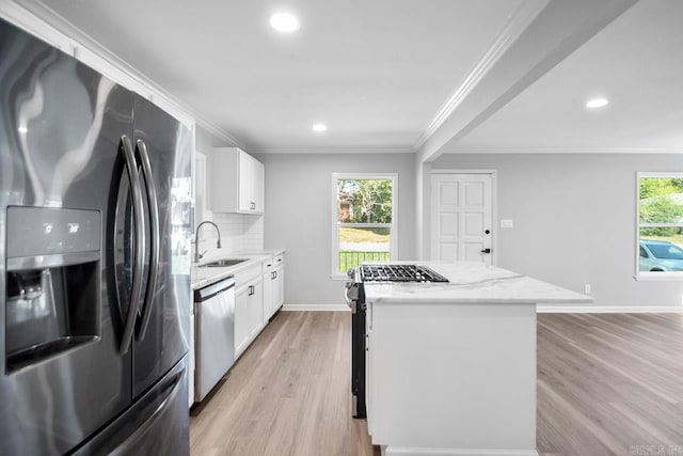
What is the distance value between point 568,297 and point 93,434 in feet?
6.28

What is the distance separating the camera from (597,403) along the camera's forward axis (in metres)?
2.48

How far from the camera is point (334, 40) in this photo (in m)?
2.10

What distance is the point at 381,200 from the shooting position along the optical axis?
17.3 feet

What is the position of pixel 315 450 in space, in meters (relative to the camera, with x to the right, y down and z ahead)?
(-0.15, 1.26, 1.96)

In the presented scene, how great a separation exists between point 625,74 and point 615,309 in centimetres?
394

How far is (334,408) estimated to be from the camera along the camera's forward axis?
7.87 ft

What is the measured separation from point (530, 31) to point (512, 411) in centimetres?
196

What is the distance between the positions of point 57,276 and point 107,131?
1.30ft

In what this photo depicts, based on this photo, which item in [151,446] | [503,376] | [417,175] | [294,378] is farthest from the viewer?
[417,175]

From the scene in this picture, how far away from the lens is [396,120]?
12.3ft

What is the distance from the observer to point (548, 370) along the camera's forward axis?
3041 mm

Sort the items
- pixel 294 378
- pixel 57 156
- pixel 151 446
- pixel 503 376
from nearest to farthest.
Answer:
pixel 57 156, pixel 151 446, pixel 503 376, pixel 294 378

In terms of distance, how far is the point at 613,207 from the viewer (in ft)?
16.9

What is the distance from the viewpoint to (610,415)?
231 cm

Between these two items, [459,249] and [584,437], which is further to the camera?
[459,249]

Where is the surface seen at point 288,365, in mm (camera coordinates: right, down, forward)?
(-477, 1244, 3127)

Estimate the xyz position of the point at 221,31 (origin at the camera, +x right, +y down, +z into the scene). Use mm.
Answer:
(-697, -1139, 2008)

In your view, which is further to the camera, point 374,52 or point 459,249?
point 459,249

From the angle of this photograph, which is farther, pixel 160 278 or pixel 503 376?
pixel 503 376

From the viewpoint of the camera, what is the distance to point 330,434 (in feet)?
6.92

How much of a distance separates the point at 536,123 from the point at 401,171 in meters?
1.84

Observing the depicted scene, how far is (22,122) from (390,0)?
5.39 ft
